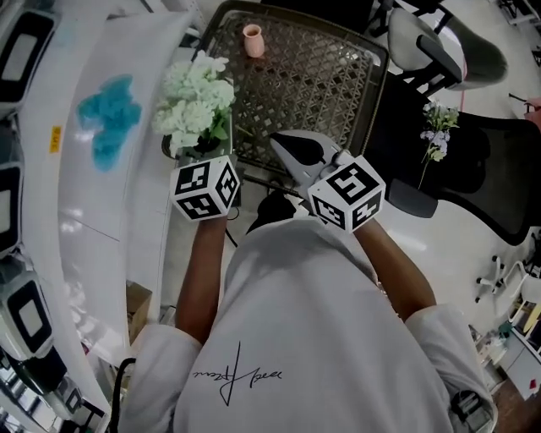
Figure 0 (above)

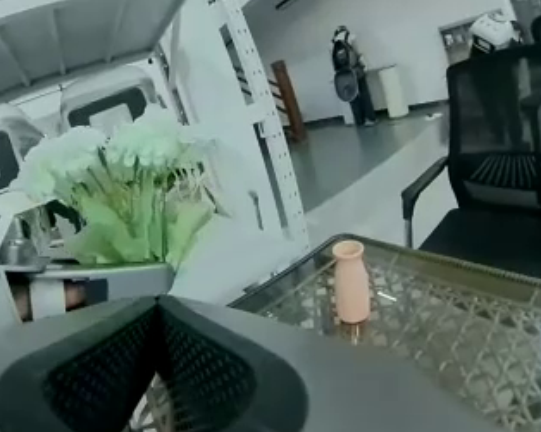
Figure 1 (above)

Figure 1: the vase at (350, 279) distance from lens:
17 inches
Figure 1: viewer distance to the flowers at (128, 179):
6 inches
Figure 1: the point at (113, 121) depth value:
23 inches
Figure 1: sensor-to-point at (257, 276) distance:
30 inches
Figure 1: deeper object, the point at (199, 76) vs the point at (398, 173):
the point at (398, 173)
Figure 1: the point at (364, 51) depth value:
137 inches
